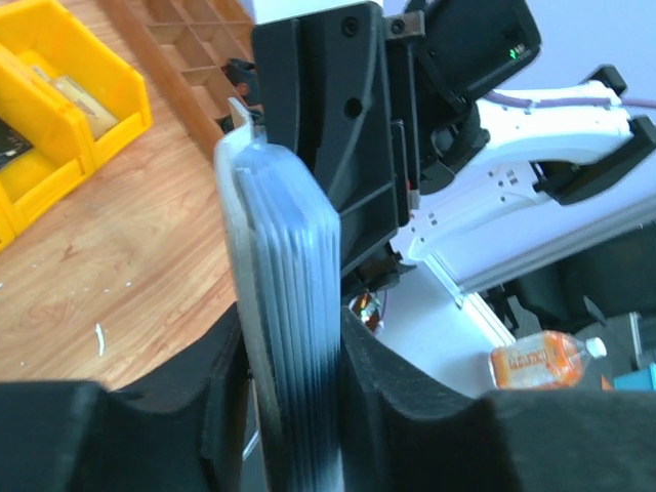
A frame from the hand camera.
Estimate how far from the lens the spot at 492,126 is. Give it in millimeters. Digits only.
=> 356
Which is the more distant of the spot at 652,138 and the spot at 445,113?
=> spot at 652,138
Given the spot at 343,221 and the spot at 410,328, return the one farther from the camera.
=> spot at 410,328
